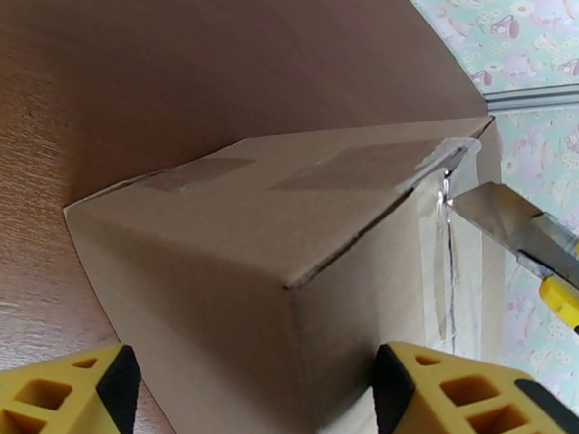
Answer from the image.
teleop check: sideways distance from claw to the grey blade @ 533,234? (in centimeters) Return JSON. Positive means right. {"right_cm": 7.5}
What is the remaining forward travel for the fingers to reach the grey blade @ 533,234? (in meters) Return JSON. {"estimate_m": 0.015}
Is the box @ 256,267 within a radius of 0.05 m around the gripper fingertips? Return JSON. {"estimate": true}
